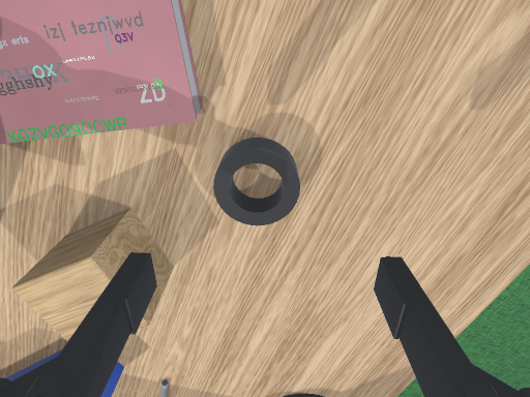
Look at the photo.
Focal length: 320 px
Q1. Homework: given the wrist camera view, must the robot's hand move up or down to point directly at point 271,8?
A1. up

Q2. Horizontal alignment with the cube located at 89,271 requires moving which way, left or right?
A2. left

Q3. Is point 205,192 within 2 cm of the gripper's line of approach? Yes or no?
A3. no

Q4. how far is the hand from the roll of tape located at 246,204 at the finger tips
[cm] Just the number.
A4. 7.0

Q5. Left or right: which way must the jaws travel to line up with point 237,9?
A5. left

